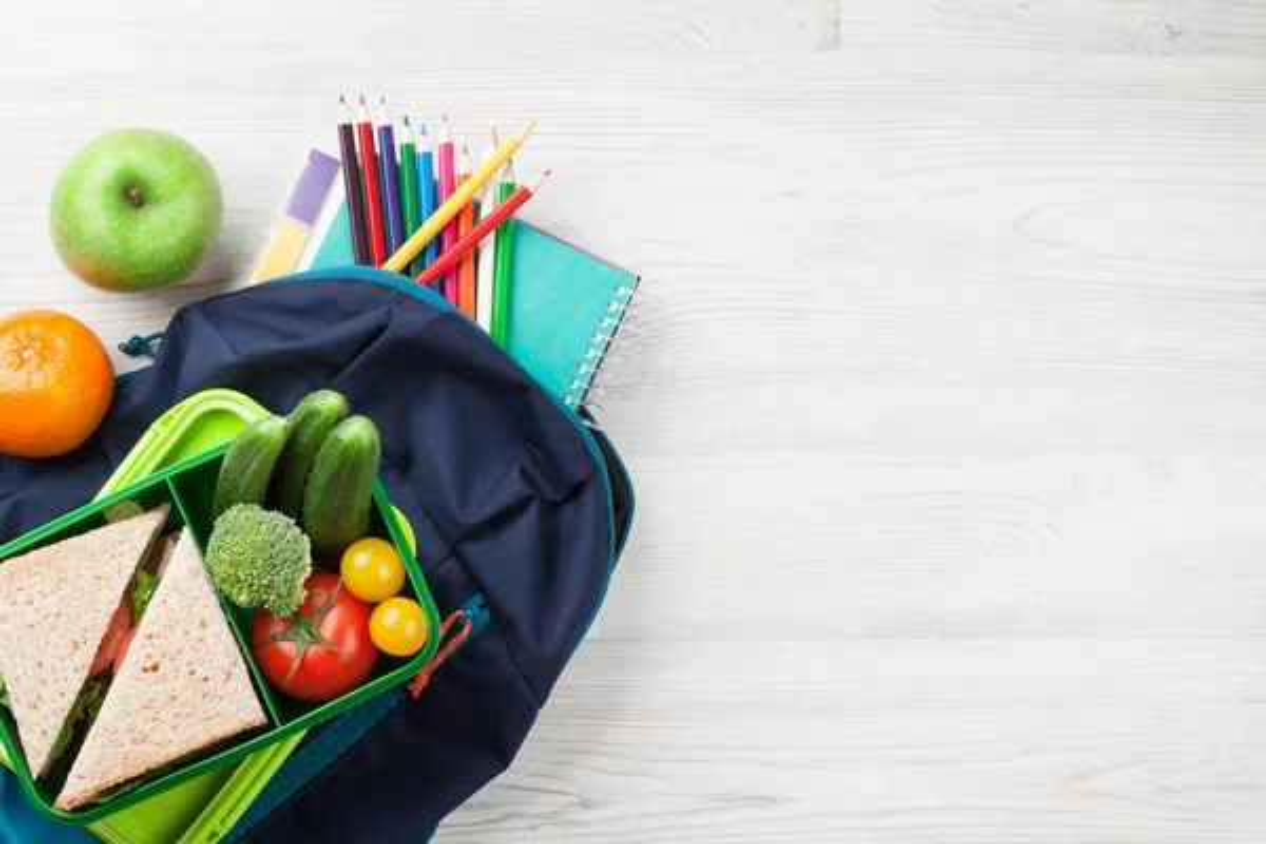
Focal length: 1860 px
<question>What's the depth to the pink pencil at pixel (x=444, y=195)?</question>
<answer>~835 millimeters</answer>
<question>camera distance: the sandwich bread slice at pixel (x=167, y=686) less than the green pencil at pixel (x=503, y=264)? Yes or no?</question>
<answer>yes</answer>
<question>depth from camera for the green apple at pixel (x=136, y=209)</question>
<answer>~799 millimeters</answer>
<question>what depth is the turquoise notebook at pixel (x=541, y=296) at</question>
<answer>~840 millimeters</answer>
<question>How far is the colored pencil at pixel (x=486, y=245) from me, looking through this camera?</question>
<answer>~834 millimeters</answer>
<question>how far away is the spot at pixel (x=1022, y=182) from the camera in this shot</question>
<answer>~893 millimeters</answer>
